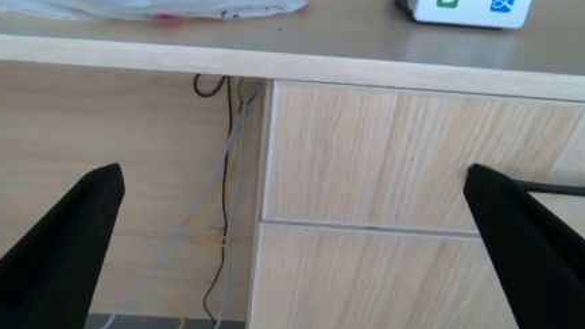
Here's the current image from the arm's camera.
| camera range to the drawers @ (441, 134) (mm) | 349 |
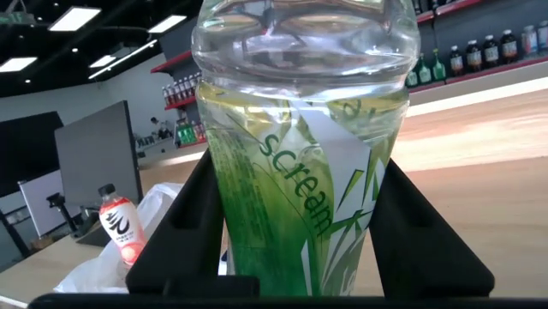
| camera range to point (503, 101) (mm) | 497 |
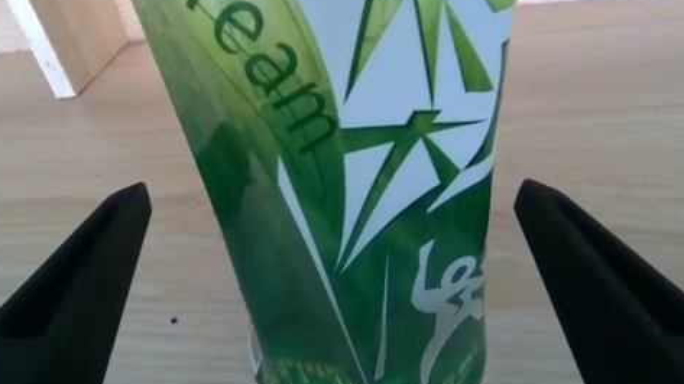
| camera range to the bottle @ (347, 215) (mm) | 79 |
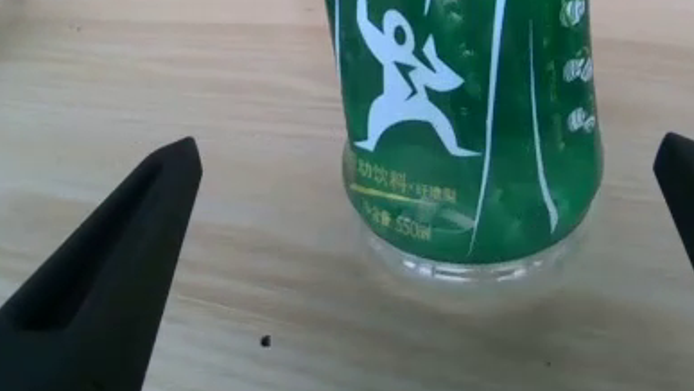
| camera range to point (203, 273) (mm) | 197 |
